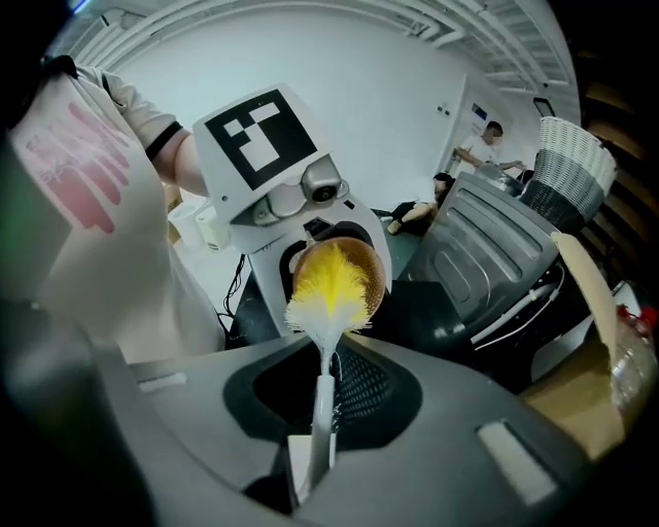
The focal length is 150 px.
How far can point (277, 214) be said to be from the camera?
0.103m

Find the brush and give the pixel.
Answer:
(330, 288)

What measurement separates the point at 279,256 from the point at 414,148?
2102 millimetres

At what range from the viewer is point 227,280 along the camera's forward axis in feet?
4.111

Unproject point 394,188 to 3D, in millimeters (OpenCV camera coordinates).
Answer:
(830, -887, 1809)

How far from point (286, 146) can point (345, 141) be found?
1781 mm

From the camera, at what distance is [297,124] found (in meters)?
0.079

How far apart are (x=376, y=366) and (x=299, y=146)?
13.0 cm

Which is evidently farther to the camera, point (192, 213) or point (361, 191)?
point (361, 191)

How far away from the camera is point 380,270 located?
0.436 feet

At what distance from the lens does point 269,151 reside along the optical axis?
7.7 centimetres

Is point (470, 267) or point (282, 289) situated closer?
point (282, 289)

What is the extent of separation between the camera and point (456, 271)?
0.537 m

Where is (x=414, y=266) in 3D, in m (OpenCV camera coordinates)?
(0.475, 0.045, 0.812)

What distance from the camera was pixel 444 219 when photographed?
2.007 ft

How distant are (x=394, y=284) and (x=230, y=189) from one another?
0.379 metres

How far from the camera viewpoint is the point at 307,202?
111 mm

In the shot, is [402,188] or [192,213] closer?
[192,213]
